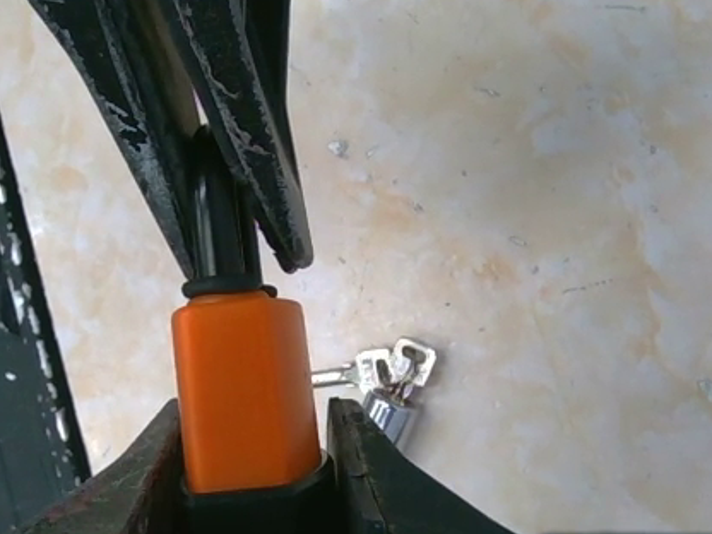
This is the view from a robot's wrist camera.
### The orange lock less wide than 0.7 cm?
no

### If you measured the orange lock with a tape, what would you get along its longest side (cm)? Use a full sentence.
Measured end to end, the orange lock is approximately 2.6 cm.

